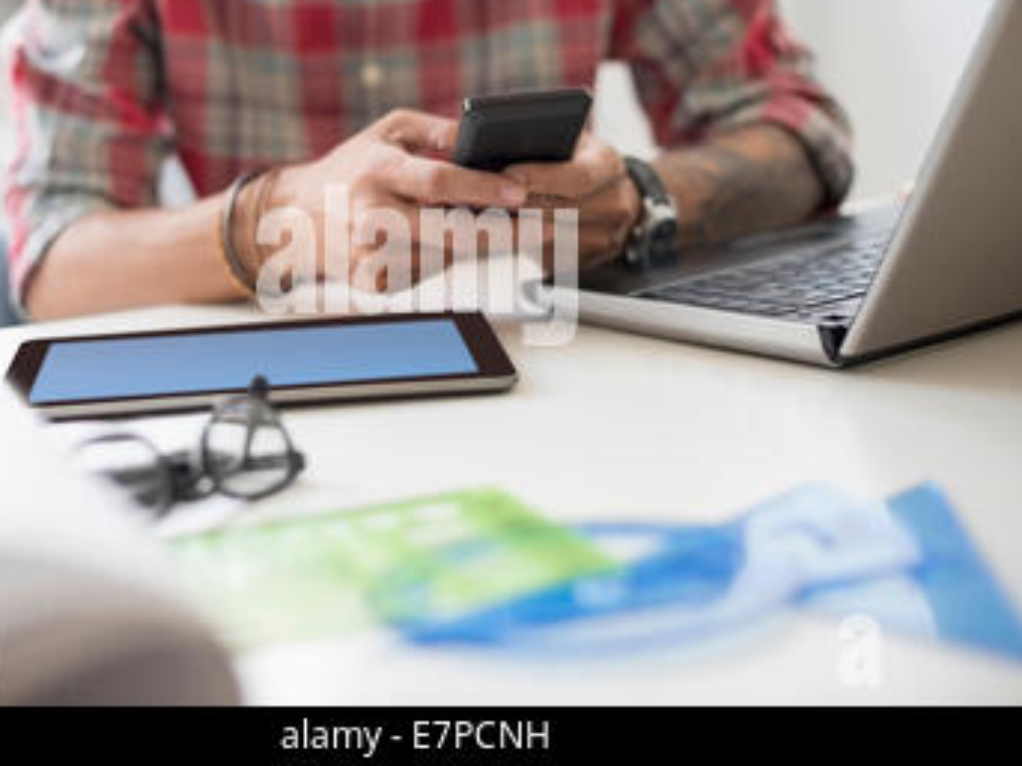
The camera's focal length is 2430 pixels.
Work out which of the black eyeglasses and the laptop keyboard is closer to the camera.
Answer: The black eyeglasses
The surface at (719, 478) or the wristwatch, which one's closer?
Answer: The surface at (719, 478)
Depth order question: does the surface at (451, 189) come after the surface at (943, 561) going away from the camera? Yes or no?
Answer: Yes
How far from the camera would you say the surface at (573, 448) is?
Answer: 0.995 metres
